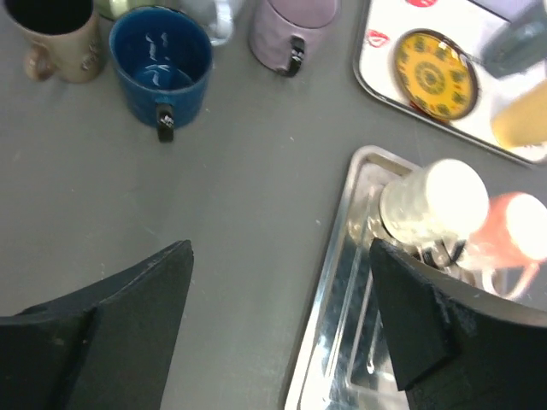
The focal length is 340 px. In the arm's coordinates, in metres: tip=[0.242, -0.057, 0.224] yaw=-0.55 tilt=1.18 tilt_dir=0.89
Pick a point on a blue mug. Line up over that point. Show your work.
Blue mug: pixel (160, 49)
Where the gripper would land: (217, 279)
Offset right in the image ≈ -0.078 m
Offset up in the image ≈ 0.224 m
Image right, in the arm's axes = (cos(yaw), sin(yaw)) = (cos(-0.55), sin(-0.55)) = (0.853, -0.523)
Image up, in the arm's axes = (-sin(yaw), cos(yaw)) = (0.523, 0.853)
Move = offset right * image right + offset up * image up = -0.078 * (0.853, -0.523) + 0.224 * (0.523, 0.853) = (0.051, 0.232) m
Goal = tip + move = (0.242, -0.057) + (0.051, 0.232) = (0.293, 0.175) m
Length of the move = sqrt(0.051^2 + 0.232^2) = 0.238 m
Lined up to begin with (within 0.02 m)? 0.238 >= 0.02, so no
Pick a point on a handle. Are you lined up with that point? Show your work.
Handle: pixel (38, 67)
Where the gripper would land: (217, 279)
Offset right in the image ≈ -0.171 m
Offset up in the image ≈ 0.167 m
Image right, in the arm's axes = (cos(yaw), sin(yaw)) = (cos(-0.55), sin(-0.55)) = (0.853, -0.523)
Image up, in the arm's axes = (-sin(yaw), cos(yaw)) = (0.523, 0.853)
Move = offset right * image right + offset up * image up = -0.171 * (0.853, -0.523) + 0.167 * (0.523, 0.853) = (-0.059, 0.232) m
Goal = tip + move = (0.242, -0.057) + (-0.059, 0.232) = (0.183, 0.175) m
Length of the move = sqrt((-0.059)^2 + 0.232^2) = 0.239 m
Lined up (within 0.02 m)? 0.239 >= 0.02, so no
